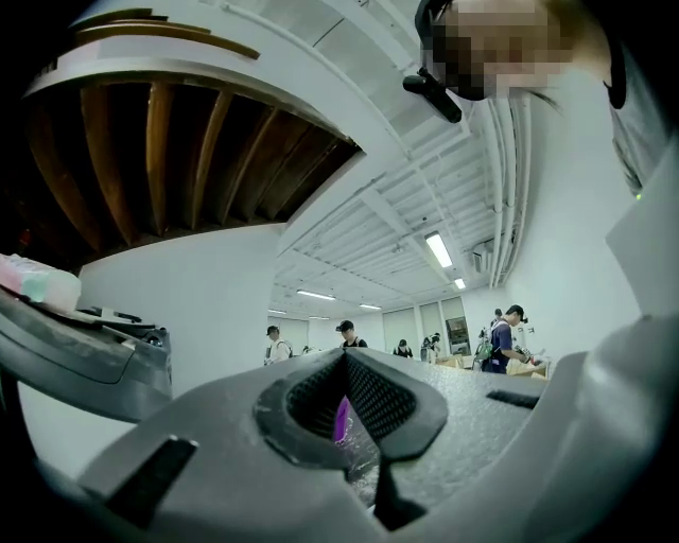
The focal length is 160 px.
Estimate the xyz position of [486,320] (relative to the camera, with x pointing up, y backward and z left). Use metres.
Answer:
(-1.462, -3.633, -4.228)

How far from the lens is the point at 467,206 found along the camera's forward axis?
5.695 ft

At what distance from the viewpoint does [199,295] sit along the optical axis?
1129 mm

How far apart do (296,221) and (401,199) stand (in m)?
1.273

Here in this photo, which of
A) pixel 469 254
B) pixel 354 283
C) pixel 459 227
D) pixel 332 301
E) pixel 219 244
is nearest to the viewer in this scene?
pixel 219 244

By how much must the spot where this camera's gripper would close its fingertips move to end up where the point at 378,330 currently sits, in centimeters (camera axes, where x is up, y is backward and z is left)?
(-193.7, -499.4, -121.0)

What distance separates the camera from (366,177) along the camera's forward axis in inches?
49.32

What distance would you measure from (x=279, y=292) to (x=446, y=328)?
4.992 meters

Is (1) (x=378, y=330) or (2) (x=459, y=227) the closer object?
(2) (x=459, y=227)

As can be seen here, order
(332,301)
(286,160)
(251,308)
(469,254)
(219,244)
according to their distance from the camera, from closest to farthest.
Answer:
(286,160) < (219,244) < (251,308) < (469,254) < (332,301)

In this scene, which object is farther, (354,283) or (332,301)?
(332,301)

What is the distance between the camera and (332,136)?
943 mm

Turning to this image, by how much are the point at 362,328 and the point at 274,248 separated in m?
4.457

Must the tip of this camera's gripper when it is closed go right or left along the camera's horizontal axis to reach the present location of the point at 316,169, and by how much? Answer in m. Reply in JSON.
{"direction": "left", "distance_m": 0.242}

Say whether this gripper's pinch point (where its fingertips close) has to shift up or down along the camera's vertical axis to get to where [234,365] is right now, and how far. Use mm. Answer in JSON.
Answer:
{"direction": "down", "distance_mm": 863}

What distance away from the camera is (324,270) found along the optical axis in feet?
10.818

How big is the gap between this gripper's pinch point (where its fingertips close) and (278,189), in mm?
1606

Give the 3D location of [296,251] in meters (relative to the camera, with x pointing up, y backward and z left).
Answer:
(0.333, -2.717, 0.786)

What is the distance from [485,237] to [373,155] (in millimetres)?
2650

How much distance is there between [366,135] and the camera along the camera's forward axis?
91.4cm

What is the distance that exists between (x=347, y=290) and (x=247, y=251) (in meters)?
3.155

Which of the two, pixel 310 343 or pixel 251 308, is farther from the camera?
pixel 310 343

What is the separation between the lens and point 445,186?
1.518 metres

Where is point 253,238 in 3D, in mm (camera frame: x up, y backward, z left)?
(364, -1622, 979)

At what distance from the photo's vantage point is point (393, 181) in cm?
155.3

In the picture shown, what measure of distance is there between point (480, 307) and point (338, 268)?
4.353 meters

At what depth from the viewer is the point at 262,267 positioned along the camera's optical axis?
5.565 ft
